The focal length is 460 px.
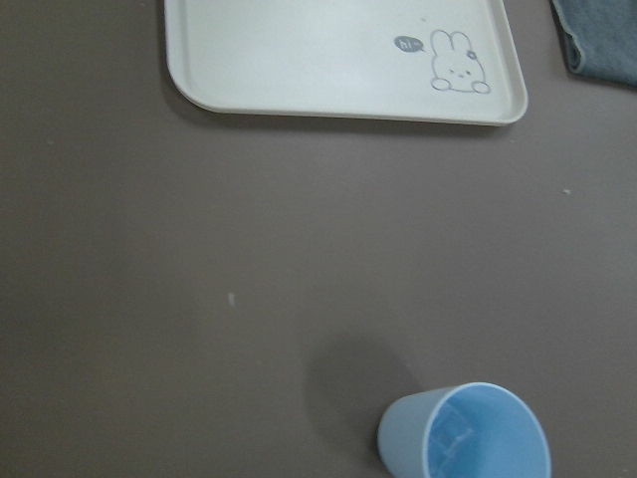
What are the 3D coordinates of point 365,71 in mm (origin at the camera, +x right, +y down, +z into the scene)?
(39, -142, 385)

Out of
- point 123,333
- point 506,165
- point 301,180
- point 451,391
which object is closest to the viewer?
point 451,391

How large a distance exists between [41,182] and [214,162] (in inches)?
4.35

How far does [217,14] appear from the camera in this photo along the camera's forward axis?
361 millimetres

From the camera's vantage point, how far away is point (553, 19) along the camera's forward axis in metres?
0.472

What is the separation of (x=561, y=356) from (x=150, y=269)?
318mm

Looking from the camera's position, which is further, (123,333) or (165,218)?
(165,218)

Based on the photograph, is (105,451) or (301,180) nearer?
(105,451)

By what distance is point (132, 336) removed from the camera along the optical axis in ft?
0.939

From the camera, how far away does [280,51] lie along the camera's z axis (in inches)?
14.47

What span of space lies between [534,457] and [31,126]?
0.374 meters

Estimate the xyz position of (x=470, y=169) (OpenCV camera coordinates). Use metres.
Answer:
(0.128, -0.060, 0.391)

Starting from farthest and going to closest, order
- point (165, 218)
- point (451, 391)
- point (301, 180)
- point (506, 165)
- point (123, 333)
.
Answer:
point (506, 165)
point (301, 180)
point (165, 218)
point (123, 333)
point (451, 391)

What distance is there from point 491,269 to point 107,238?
11.20 inches

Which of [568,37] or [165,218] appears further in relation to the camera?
[568,37]

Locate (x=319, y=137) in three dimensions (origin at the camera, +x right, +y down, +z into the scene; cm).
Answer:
(0.1, -8.0, 35.9)

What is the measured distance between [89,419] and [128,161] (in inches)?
6.47

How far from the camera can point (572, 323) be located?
378 mm

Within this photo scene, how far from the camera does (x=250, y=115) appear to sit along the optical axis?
349 millimetres

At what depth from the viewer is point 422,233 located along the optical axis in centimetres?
36.2

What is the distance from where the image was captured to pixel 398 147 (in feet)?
1.237

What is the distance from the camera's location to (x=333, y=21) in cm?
39.1

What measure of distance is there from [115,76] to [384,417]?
0.300 metres
